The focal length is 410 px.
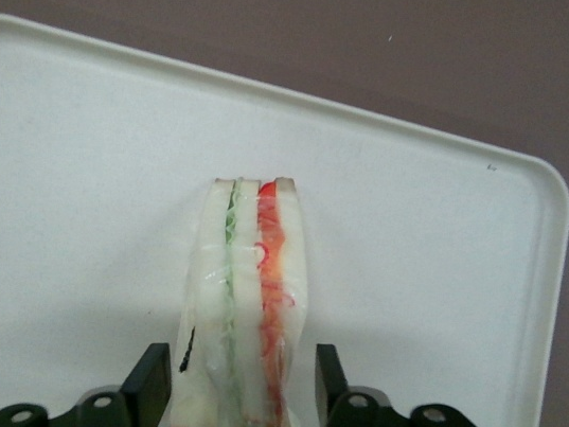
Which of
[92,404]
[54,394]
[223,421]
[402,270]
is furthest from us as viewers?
[402,270]

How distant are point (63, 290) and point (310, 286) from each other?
5.36 inches

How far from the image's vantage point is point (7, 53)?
21.6 cm

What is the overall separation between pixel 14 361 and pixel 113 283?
0.207ft

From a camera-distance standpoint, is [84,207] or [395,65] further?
[395,65]

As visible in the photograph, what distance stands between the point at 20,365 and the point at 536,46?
372mm

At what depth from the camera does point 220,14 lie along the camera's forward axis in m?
0.243

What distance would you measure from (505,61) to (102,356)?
0.310 m

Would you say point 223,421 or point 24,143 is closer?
point 223,421

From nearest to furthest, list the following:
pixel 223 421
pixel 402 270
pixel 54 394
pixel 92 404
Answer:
pixel 92 404, pixel 223 421, pixel 54 394, pixel 402 270

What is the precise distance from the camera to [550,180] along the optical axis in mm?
275

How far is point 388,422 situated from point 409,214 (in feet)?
0.545

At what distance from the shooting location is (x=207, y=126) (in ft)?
0.771

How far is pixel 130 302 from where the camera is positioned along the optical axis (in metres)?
0.220

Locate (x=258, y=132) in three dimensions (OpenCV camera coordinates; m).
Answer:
(-0.016, -0.047, 0.241)

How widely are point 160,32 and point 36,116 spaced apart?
0.269ft

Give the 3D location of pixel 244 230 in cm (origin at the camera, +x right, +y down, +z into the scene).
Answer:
(-1.8, 0.7, 17.8)

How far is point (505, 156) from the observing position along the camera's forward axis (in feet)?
0.882

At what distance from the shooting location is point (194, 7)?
24.0 centimetres

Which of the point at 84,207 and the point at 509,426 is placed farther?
the point at 509,426

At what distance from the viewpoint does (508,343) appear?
0.871ft

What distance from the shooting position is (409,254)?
10.05 inches

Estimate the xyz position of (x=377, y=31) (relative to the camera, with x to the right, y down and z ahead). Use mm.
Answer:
(58, -114, 263)
